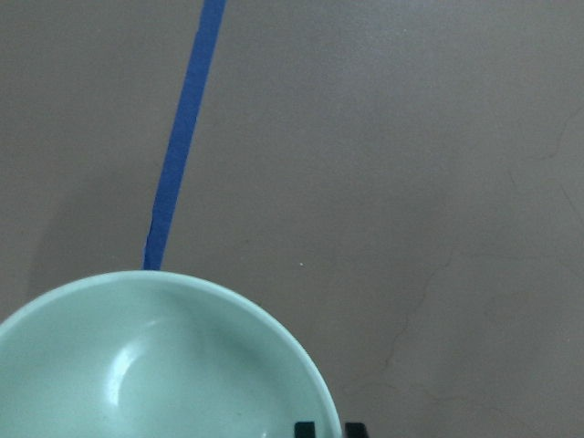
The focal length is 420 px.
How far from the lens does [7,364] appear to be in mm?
161

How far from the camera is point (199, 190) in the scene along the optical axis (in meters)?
0.195

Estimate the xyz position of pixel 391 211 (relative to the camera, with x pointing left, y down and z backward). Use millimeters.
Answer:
(-47, -3, -198)

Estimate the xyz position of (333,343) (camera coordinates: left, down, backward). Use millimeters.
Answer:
(-19, 59, -198)

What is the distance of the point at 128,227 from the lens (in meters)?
0.194

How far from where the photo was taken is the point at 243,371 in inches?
7.46

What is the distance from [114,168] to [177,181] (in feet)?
0.096

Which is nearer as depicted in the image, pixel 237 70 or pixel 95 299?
pixel 95 299

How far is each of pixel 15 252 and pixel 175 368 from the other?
0.299ft

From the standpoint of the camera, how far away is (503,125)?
19.8 cm

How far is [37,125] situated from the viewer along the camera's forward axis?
192mm

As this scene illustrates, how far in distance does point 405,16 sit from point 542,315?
0.156m

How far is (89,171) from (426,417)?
0.196 metres

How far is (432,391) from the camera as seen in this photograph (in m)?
0.200

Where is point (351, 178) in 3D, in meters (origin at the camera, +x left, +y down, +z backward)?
(-0.028, -0.018, -0.197)

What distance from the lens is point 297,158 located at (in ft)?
0.644

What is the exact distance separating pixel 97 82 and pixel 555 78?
21.4 cm

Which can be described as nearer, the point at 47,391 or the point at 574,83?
the point at 47,391

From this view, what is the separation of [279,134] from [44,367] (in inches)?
5.47

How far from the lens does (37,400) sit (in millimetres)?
168
